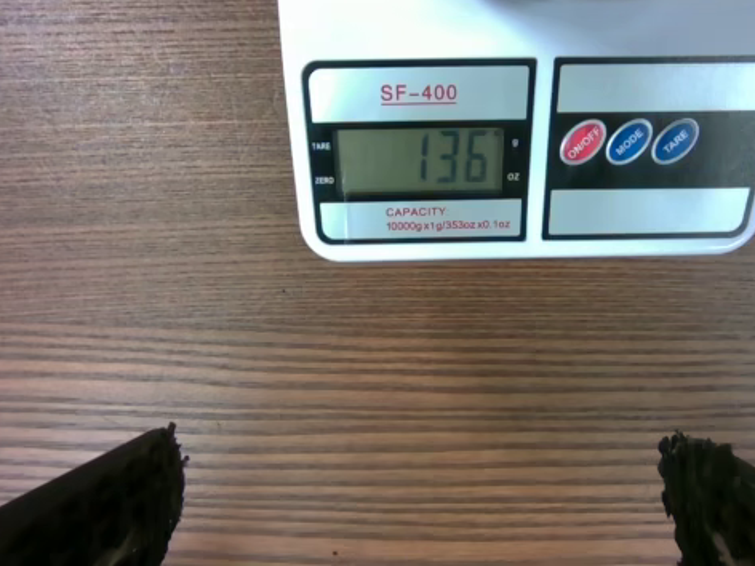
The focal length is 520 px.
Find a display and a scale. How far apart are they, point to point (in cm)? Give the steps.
Display: pixel (395, 160), depth ≈ 16.0 cm
Scale: pixel (523, 127), depth ≈ 15.7 cm
Gap in the image plane ≈ 4.0 cm
Depth gap = 16.0 - 15.7 = 0.3 cm
Distance = sqrt(gap in the image plane^2 + depth gap^2) = sqrt(4.0^2 + 0.3^2) = 4.0 cm
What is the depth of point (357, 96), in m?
0.153
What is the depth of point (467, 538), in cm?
22.3
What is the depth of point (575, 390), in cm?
20.4
